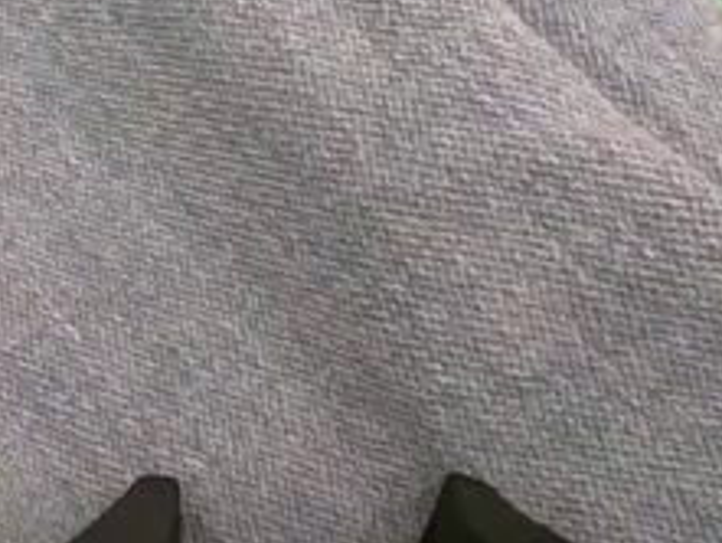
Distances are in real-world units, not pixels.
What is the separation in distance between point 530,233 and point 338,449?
0.032 meters

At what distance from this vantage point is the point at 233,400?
0.378ft

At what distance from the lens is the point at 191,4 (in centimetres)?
12.8

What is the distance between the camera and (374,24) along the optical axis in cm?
12.9

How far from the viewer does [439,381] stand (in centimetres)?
11.9

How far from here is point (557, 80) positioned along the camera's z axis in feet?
0.430

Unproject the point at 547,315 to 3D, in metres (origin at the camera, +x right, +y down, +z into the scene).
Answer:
(0.020, 0.005, 0.121)

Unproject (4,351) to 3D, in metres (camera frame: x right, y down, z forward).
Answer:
(-0.039, 0.009, 0.111)

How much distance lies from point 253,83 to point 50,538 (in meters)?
0.057

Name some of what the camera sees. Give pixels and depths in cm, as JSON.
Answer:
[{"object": "cloth", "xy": [302, 472], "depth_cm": 11.4}]

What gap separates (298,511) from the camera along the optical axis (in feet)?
0.367

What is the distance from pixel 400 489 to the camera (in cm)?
11.5

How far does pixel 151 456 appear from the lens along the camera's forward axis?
110 millimetres

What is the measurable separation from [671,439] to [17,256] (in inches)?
2.92

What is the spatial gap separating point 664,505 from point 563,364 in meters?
0.018
